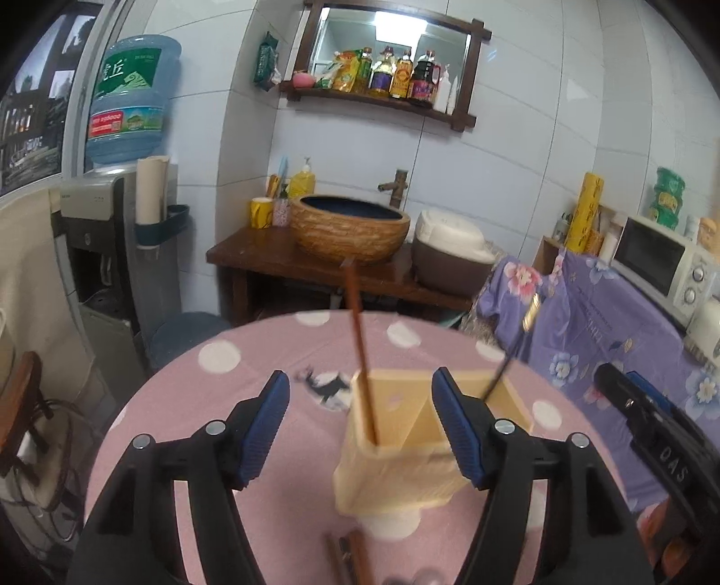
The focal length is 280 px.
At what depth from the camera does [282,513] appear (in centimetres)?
21.0

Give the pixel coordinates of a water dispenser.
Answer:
[107, 224]

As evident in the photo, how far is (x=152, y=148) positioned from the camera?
0.536 meters

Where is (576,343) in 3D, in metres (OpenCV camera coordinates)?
(0.766, 0.145, 0.751)

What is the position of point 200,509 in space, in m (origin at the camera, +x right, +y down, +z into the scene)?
(-0.037, 0.048, 0.042)

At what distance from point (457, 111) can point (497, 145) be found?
0.754ft

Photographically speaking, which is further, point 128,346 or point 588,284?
point 588,284

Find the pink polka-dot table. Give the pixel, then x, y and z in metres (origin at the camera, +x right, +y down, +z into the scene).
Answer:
[269,355], at (-0.142, 0.083, 0.413)

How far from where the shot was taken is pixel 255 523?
7.56 inches

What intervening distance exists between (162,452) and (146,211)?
0.693 m

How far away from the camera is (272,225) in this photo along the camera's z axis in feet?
3.256

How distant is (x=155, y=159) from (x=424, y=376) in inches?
27.53

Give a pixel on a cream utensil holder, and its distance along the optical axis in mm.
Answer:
[396, 477], 174 mm

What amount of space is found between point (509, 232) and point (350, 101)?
2.884 feet

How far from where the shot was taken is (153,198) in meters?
0.495

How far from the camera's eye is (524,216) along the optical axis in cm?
105.0

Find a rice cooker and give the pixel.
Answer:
(450, 256)

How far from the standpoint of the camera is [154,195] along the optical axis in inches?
19.40

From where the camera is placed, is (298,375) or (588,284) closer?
(298,375)

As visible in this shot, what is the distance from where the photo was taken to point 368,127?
92.6 centimetres

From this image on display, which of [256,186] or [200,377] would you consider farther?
[256,186]

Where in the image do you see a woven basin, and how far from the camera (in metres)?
[351,229], 0.702 metres

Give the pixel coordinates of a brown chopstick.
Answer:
(360, 351)
